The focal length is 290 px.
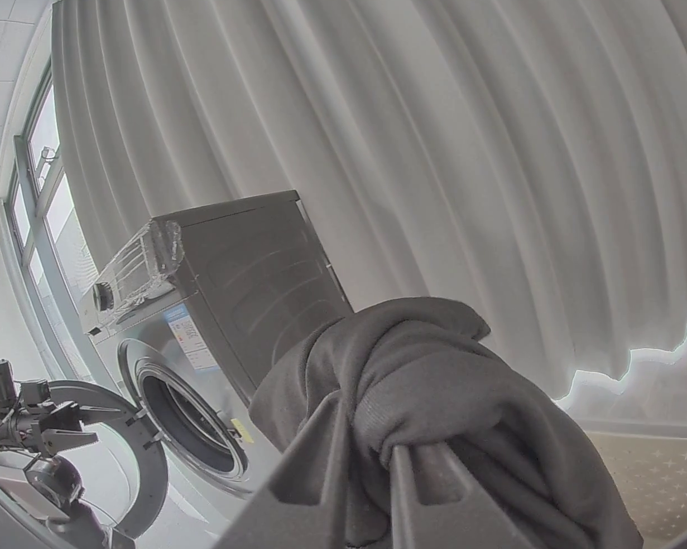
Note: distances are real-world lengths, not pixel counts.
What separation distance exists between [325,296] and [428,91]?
532mm

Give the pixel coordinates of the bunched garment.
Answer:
[436, 370]

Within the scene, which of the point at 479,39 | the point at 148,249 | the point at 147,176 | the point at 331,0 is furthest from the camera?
the point at 147,176

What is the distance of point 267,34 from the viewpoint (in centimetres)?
63.5

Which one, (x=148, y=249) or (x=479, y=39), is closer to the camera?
(x=148, y=249)

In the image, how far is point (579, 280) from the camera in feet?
1.884

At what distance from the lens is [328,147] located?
0.715 m

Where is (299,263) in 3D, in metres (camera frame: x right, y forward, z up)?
(-0.098, 0.642, 0.023)

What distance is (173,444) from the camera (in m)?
0.683

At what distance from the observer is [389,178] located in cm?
62.8

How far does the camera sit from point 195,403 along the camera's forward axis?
1.628 feet

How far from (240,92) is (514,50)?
2.443ft

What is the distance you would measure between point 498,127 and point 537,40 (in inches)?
8.49

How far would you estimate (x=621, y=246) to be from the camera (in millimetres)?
500

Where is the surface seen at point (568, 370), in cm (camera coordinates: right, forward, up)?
(60.6, 64.5, -28.1)

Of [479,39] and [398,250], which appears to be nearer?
[479,39]

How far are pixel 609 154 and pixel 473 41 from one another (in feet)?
1.294

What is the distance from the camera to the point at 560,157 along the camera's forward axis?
1.594ft
